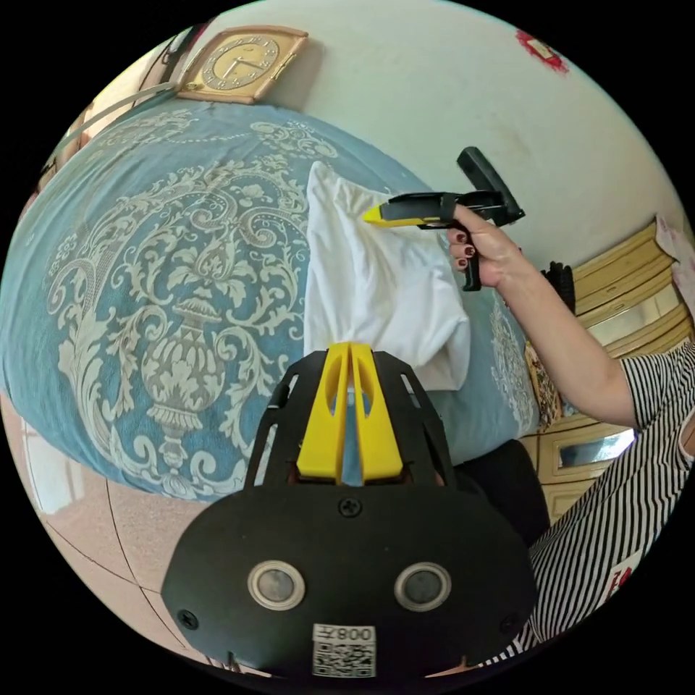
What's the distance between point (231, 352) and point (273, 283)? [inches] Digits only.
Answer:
3.1
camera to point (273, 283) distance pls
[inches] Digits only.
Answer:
7.0
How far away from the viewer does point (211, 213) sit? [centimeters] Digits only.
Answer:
15.9
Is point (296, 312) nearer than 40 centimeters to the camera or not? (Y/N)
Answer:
Y
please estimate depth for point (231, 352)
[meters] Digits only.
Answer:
0.140
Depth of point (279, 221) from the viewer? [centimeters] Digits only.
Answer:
20.5
